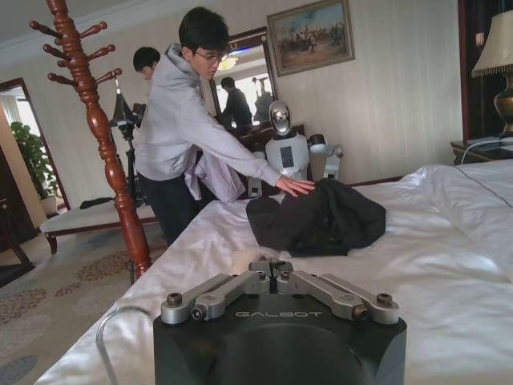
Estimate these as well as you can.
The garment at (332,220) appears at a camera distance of four feet.
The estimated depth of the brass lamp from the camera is six feet.
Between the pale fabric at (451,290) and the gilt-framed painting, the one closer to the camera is the pale fabric.
